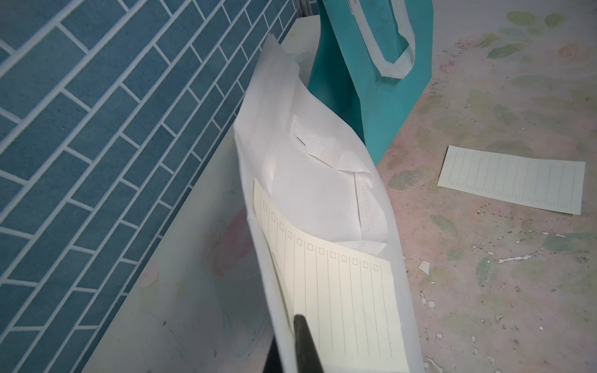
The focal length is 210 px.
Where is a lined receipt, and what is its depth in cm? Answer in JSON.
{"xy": [529, 181], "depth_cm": 27.4}
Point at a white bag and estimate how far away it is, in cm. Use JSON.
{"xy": [303, 153], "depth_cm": 19.1}
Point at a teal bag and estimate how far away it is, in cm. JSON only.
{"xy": [370, 88], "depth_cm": 26.4}
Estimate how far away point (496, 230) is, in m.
0.264
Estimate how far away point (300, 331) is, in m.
0.081
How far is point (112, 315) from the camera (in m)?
0.413
